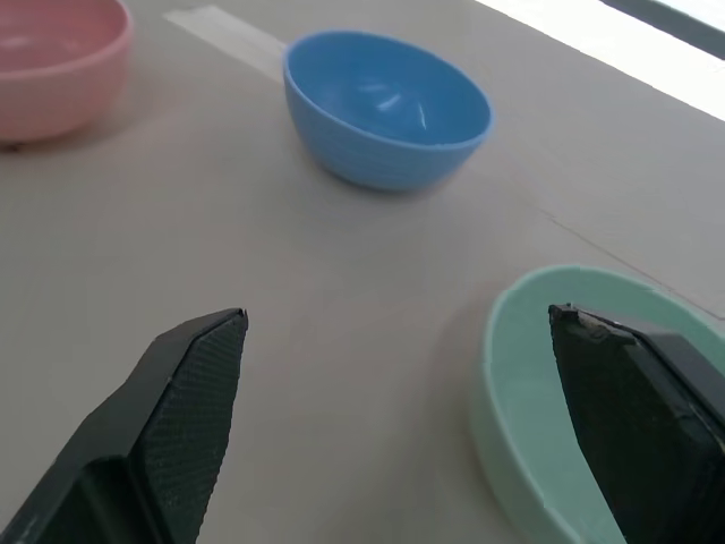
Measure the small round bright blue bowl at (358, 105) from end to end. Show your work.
Actual size ≈ 11.2 cm
Edges: (284, 81), (478, 146)
Apparent size = √((478 − 284)² + (146 − 81)²) = 205 px
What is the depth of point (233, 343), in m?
0.093
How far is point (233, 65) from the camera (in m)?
0.354
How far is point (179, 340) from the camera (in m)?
0.077
